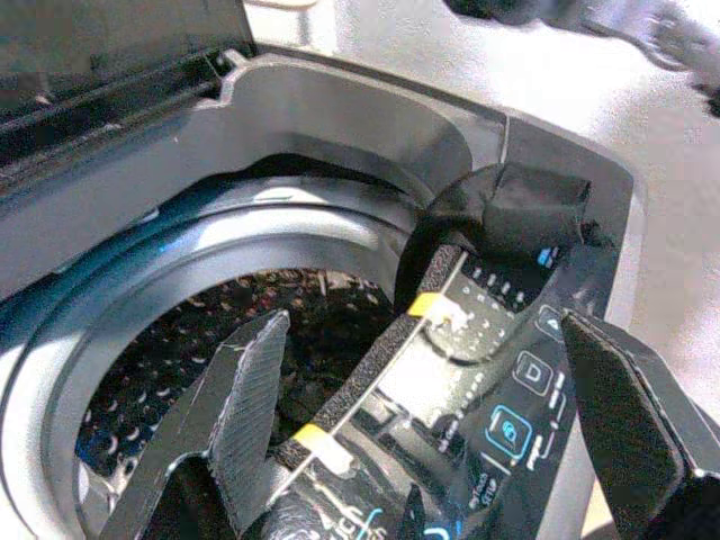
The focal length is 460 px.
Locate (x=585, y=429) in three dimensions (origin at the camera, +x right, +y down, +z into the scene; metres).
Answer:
(0.048, 0.035, 0.097)

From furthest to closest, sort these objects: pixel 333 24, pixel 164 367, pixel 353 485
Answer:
pixel 333 24 → pixel 164 367 → pixel 353 485

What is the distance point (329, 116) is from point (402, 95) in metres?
0.075

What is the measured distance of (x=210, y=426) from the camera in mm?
71

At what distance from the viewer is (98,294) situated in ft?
1.346

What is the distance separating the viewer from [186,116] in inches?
14.86

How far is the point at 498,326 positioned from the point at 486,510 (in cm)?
8.5

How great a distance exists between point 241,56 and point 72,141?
0.171 meters

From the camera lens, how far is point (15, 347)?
346 millimetres

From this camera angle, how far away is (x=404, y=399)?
0.585 ft

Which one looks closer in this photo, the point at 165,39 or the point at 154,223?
the point at 165,39

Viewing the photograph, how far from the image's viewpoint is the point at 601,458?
0.090 meters

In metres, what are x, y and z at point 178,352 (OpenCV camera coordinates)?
(-0.221, 0.100, 0.536)

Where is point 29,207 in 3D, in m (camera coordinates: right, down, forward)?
(-0.224, -0.041, 0.300)

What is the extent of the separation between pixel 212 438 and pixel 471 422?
0.130 m

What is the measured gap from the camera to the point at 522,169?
0.265 meters

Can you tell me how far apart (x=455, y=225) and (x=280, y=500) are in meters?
0.172

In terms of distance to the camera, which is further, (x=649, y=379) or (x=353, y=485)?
(x=353, y=485)

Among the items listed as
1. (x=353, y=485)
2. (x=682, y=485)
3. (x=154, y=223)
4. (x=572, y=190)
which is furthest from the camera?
(x=154, y=223)

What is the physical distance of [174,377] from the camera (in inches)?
21.16

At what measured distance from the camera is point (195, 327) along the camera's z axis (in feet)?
1.794

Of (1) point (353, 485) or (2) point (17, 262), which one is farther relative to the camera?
(2) point (17, 262)
